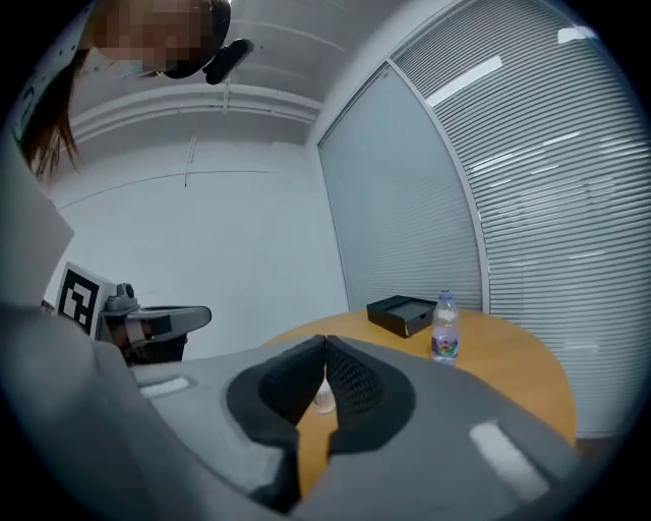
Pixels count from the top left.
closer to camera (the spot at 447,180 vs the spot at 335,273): spot at 447,180
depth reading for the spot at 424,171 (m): 0.68
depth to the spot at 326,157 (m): 1.46
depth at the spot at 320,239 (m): 1.64
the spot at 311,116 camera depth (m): 1.43
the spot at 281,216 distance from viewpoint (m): 1.49
